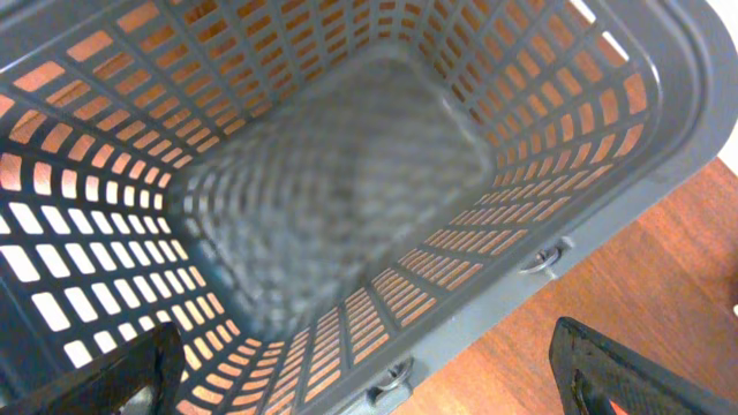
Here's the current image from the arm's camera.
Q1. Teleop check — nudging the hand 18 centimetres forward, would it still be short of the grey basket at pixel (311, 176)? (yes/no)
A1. yes

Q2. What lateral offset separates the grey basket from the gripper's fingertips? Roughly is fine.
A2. left: 7 centimetres

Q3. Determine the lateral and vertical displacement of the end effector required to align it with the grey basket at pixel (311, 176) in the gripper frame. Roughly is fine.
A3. left: 7 centimetres / down: 9 centimetres

